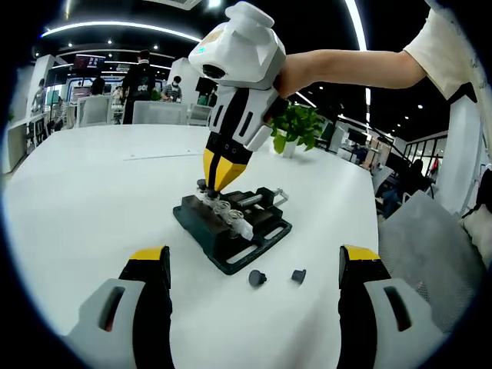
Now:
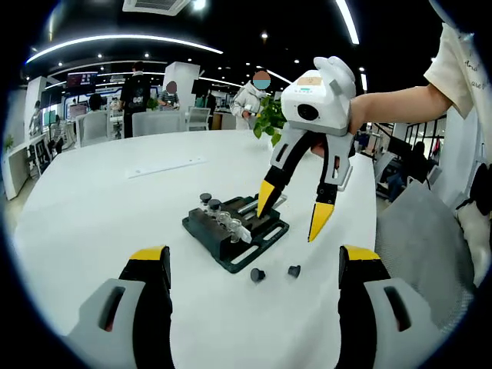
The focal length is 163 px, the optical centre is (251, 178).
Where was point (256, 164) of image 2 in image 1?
[258, 164]
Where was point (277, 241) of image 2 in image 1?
[280, 241]
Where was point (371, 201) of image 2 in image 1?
[372, 211]
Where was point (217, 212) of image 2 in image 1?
[215, 201]
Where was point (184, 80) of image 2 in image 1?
[190, 77]
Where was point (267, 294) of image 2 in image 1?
[267, 302]
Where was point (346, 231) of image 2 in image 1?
[348, 236]
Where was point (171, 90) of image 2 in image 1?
[176, 83]
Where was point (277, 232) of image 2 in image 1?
[280, 232]
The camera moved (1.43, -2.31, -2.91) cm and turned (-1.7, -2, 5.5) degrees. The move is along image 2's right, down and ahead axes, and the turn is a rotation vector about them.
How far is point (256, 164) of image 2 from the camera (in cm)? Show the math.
In image 1: (258, 164)
Lens distortion: small
With the camera's turn undone = (258, 164) rotated by (1.7, 2, -5.5) degrees = (262, 158)
Parallax in x = 262 − 256 = 6 px, too small to triangulate
Estimated depth ≈ 62.5 cm
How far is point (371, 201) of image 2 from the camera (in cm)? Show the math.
In image 1: (372, 211)
Lens distortion: too large to triangulate
Estimated depth ≈ 45.4 cm
